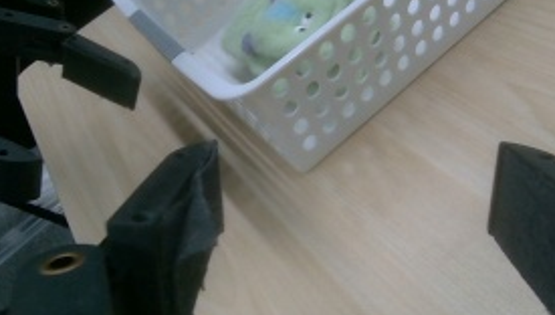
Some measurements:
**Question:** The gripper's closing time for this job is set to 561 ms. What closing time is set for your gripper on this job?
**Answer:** 561 ms

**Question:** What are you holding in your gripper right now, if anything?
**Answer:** Nothing

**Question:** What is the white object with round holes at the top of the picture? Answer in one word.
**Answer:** Basket

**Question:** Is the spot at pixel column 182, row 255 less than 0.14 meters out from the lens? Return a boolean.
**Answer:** true

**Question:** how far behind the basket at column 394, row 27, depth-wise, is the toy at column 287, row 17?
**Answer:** about 0.053 meters

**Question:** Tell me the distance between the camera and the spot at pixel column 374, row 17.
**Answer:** about 0.219 meters

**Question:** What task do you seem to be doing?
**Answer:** Possibly moving a soft toy

